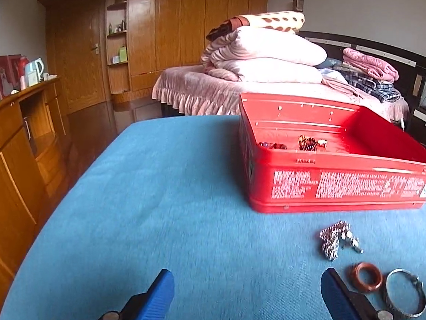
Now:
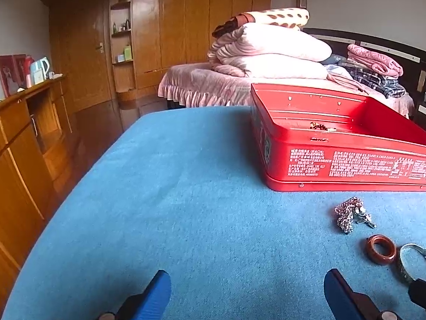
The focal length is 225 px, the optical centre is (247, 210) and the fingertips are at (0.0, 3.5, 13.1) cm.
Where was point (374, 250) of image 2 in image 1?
[359, 279]
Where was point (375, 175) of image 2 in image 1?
[364, 195]
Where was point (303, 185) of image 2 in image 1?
[288, 207]
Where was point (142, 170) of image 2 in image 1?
[126, 187]
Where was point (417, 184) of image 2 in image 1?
[409, 201]
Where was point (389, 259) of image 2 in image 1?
[375, 288]
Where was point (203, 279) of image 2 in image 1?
[182, 308]
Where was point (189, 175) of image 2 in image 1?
[172, 195]
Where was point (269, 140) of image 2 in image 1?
[252, 161]
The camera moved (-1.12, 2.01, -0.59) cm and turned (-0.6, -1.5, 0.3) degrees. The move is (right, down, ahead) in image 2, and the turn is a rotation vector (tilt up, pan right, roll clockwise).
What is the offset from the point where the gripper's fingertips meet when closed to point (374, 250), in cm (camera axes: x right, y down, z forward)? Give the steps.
Same point in image 1: (359, 279)
Lens distortion: too large to triangulate
Depth ≈ 16.0 cm
Right of the camera ≈ 10.4 cm
Down from the camera ≈ 3.2 cm
Offset = (right, down, depth) - fingertips = (10.4, 3.2, 16.0) - (0.0, 3.5, 13.1) = (10.4, -0.3, 2.9) cm
Between the fingers? no
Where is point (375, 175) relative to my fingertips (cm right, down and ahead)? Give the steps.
Same point in image 1: (364, 195)
Lens distortion: too large to triangulate
Depth ≈ 21.8 cm
Right of the camera ≈ 14.2 cm
Down from the camera ≈ -3.9 cm
Offset = (right, down, depth) - fingertips = (14.2, -3.9, 21.8) - (0.0, 3.5, 13.1) = (14.2, -7.4, 8.7) cm
Between the fingers? no
